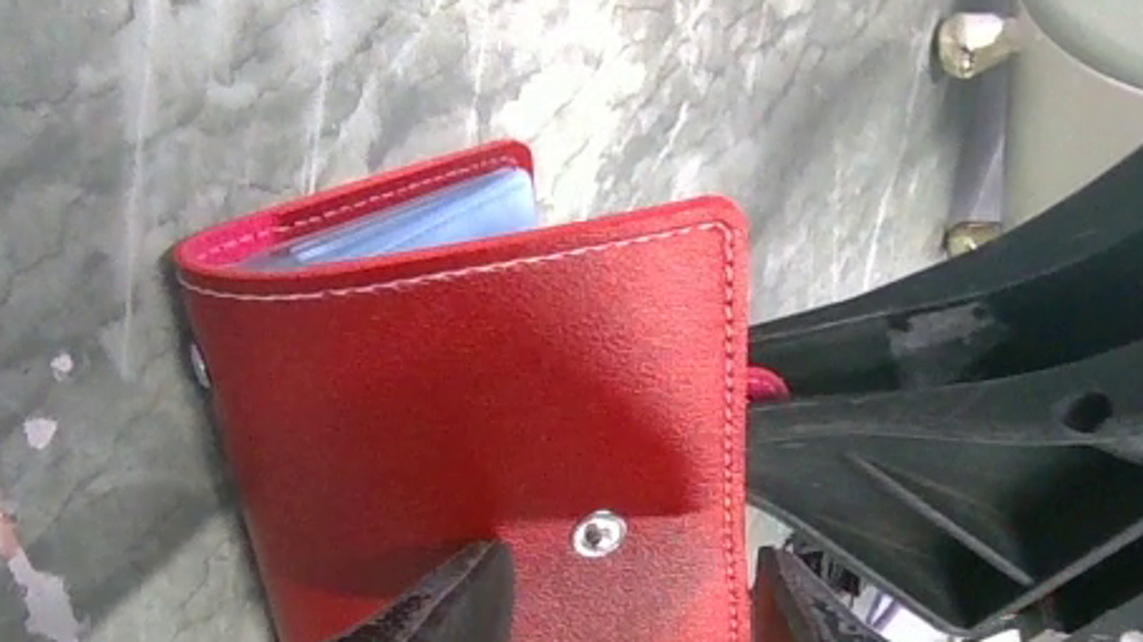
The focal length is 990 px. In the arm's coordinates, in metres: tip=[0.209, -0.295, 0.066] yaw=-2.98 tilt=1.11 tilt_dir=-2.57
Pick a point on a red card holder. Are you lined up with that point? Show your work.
Red card holder: pixel (534, 391)
Where the gripper would land, going straight down: (567, 538)
Gap right in the image ~ -0.002 m
Gap up in the image ~ 0.027 m
Image right, in the arm's axes = (cos(yaw), sin(yaw)) = (cos(-2.98), sin(-2.98)) = (-0.987, -0.161)
Image up, in the arm's axes = (-sin(yaw), cos(yaw)) = (0.161, -0.987)
Move = gap right * image right + gap up * image up = -0.002 * (-0.987, -0.161) + 0.027 * (0.161, -0.987) = (0.006, -0.026) m
Target = tip + move = (0.209, -0.295) + (0.006, -0.026) = (0.215, -0.321) m
Length of the move = sqrt(0.006**2 + (-0.026)**2) = 0.027 m
Lined up (within 0.02 m)? 0.027 >= 0.02, so no
